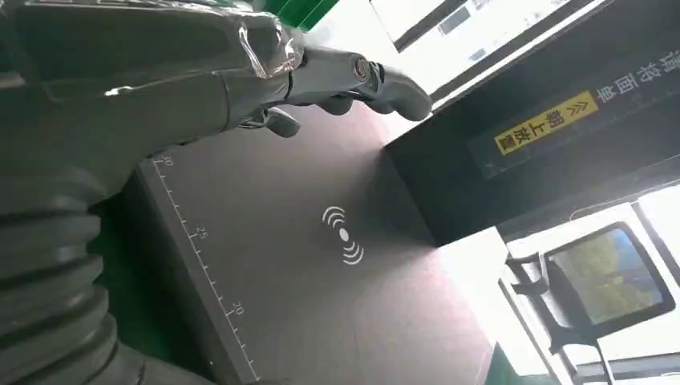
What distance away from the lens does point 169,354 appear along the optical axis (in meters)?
0.178

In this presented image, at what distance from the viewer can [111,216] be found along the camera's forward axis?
18.5 centimetres

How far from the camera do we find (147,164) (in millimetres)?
192
